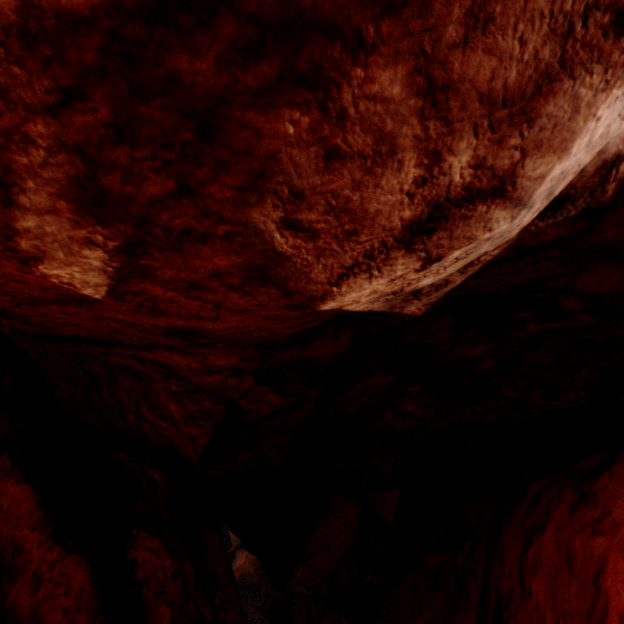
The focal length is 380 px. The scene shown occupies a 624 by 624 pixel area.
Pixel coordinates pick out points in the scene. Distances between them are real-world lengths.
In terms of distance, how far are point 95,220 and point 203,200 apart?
2.21 ft

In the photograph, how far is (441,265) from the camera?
10.8 feet

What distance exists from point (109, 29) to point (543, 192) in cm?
280

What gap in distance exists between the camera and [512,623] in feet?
14.9

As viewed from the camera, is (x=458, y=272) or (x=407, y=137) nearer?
(x=407, y=137)

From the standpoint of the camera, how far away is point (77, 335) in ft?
13.8

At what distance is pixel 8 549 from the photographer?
14.3ft

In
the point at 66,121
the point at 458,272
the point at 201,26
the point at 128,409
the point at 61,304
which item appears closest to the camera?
the point at 201,26

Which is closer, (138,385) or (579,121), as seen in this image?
(579,121)

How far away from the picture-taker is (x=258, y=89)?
1799 mm

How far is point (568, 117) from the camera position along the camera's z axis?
226cm

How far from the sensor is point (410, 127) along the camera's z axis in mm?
2031

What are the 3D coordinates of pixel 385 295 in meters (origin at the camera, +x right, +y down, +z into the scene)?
(0.68, -0.16, 3.66)

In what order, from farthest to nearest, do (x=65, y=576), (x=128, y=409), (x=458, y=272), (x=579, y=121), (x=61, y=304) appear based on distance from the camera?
(x=128, y=409) → (x=65, y=576) → (x=458, y=272) → (x=61, y=304) → (x=579, y=121)

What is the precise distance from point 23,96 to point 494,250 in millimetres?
3656

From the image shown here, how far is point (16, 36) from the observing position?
1.54m

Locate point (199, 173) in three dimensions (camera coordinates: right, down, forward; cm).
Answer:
(-63, -78, 208)

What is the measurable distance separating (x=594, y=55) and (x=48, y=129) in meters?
2.83

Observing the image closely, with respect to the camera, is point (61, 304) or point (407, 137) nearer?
point (407, 137)

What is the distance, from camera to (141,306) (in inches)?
121

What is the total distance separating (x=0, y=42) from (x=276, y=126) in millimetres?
1246

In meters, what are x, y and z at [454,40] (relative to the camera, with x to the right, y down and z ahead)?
(0.66, -1.26, 1.77)

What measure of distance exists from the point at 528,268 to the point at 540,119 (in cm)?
232
